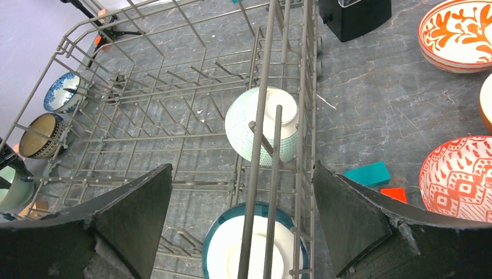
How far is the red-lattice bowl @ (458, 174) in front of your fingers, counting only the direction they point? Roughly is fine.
3 inches

